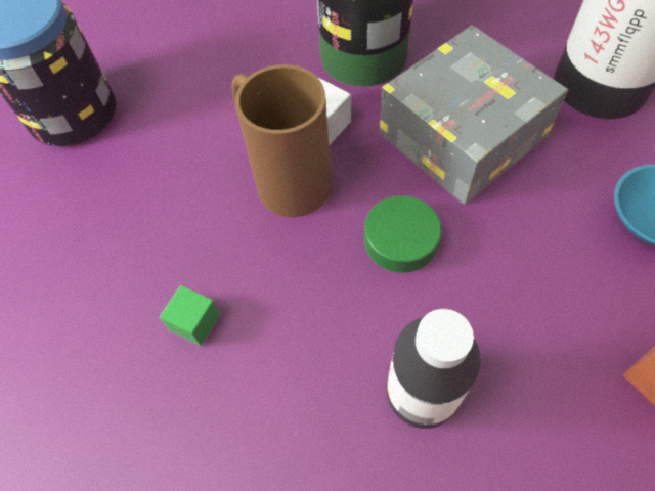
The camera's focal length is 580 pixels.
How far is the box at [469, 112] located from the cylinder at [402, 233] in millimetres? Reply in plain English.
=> It comes to 113 millimeters.
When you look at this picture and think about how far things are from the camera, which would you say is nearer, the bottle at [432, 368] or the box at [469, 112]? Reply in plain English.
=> Going with the bottle.
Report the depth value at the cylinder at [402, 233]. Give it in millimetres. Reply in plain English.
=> Somewhere near 463 millimeters.
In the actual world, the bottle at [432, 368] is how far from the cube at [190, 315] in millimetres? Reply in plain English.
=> The distance is about 190 millimeters.
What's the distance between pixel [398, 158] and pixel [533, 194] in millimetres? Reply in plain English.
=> Approximately 122 millimeters.
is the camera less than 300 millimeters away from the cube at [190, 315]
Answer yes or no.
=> No
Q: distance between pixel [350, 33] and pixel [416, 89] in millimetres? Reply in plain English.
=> That's roughly 86 millimeters.
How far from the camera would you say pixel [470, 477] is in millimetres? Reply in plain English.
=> Pixel [470, 477] sits about 394 millimeters away.
